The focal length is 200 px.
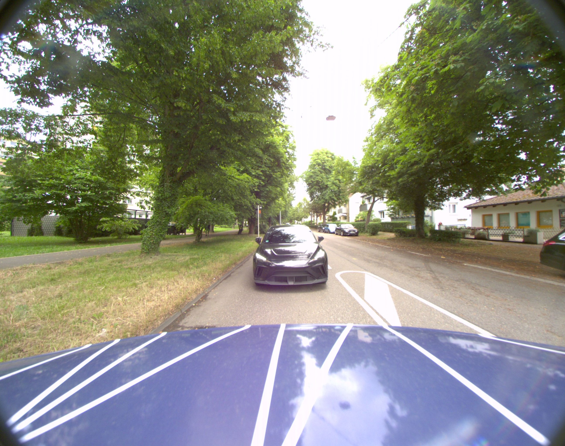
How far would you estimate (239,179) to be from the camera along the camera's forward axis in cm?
1388

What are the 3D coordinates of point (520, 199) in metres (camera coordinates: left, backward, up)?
(-17.35, -14.53, 1.89)

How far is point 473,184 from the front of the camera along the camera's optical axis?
11557mm

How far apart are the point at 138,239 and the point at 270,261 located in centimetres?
1864

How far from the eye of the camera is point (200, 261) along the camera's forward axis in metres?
7.63

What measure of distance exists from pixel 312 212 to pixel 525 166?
48203 mm

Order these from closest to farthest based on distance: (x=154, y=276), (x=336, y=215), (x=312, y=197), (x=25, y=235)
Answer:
(x=154, y=276)
(x=25, y=235)
(x=312, y=197)
(x=336, y=215)

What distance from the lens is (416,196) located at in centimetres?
1441

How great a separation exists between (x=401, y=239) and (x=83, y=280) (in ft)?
59.7

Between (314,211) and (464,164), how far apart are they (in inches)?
1654

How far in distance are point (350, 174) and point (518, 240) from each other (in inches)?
477

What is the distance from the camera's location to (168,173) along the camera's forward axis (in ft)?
21.0

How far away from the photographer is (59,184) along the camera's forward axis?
10891mm

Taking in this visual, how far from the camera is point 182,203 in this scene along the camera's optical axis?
35.1 feet

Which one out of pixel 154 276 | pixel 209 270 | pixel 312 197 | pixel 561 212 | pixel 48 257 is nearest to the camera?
pixel 154 276

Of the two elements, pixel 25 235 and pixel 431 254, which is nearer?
pixel 431 254

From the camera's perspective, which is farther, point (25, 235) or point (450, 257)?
point (25, 235)

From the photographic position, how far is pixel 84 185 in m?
12.2

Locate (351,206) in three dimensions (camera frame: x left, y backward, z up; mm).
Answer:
(-16102, -46904, 4488)

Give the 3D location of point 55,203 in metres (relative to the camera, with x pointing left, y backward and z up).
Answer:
(12.80, -11.12, 1.22)

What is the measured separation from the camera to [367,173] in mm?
13888

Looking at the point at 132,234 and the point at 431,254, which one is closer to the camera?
the point at 431,254

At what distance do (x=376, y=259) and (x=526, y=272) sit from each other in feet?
14.2
